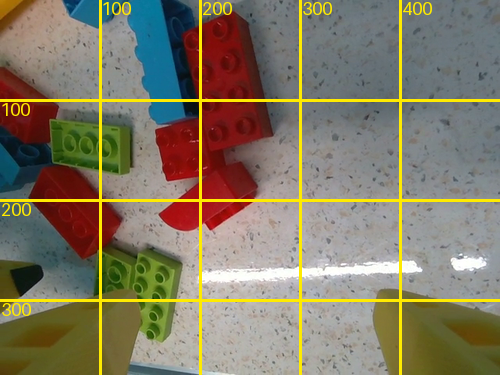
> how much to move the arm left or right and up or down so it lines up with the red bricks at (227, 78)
left: 1.4 centimeters, up: 5.5 centimeters
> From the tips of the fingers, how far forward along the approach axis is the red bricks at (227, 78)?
approx. 9.6 centimeters
